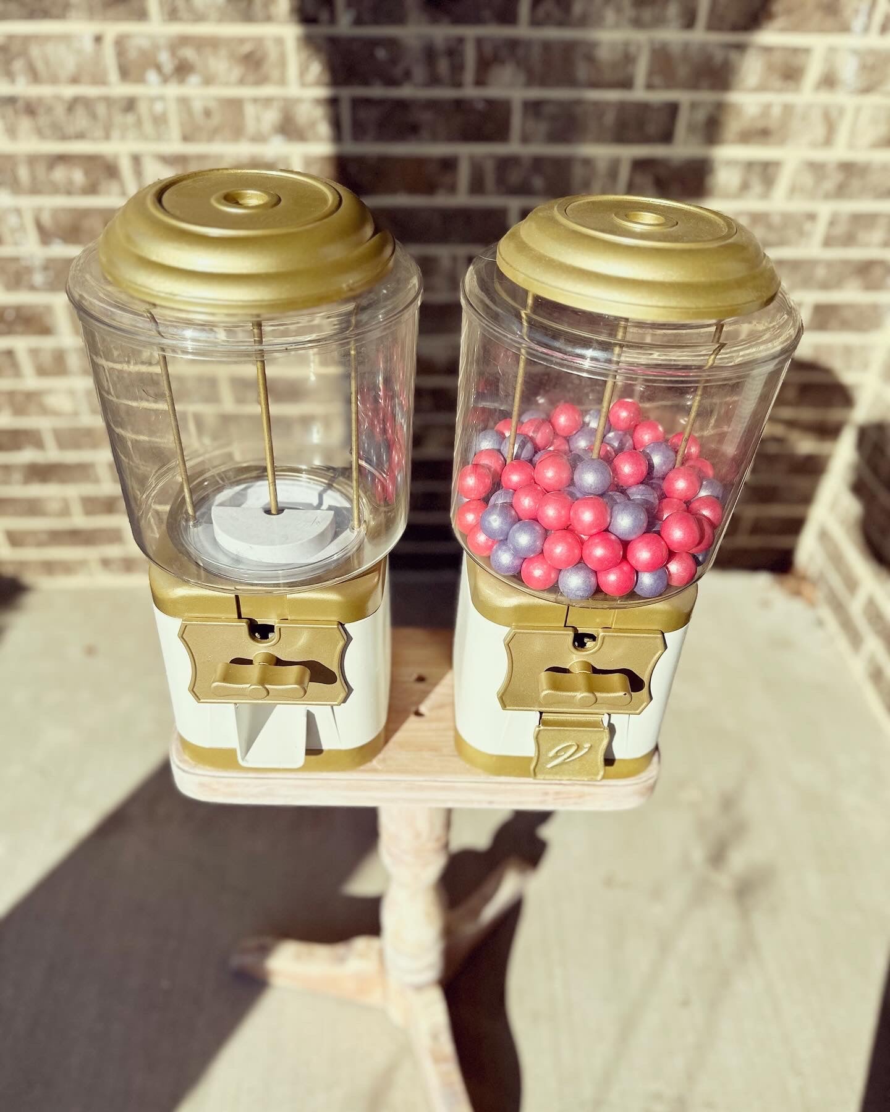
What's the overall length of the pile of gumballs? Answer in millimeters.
Approx. 179mm
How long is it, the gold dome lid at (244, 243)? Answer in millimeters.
Approx. 174mm
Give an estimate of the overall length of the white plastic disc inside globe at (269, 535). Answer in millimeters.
Approx. 116mm
